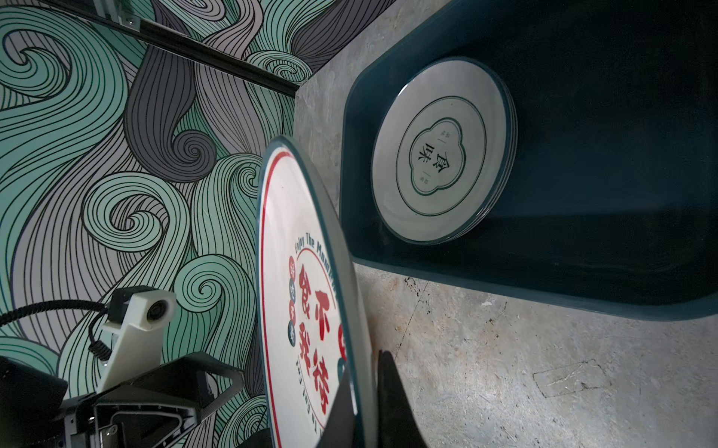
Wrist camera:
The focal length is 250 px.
(1) How far from the camera would you say the spot at pixel (344, 329) is, in metres? Round it. Leave out the unit.
Solution: 0.07
(2) From this vantage point, how far off is the spot at pixel (538, 41), in metres? Round it. Leave out the unit.
Solution: 0.24
(3) How far is the spot at pixel (528, 137) from where the picture was taken, in metres? Round it. Leave out the unit.
Solution: 0.24
(4) Which one is closer to the lens, the spot at pixel (235, 333) or the spot at pixel (514, 19), in this image?
Solution: spot at pixel (514, 19)
(5) From where this photo was taken, how far away is the spot at pixel (193, 26), in metres? Round it. Leave out the unit.
Solution: 0.55
(6) please estimate depth for the spot at pixel (377, 72)
Use metres. Round it. Leave out the unit.
Solution: 0.33
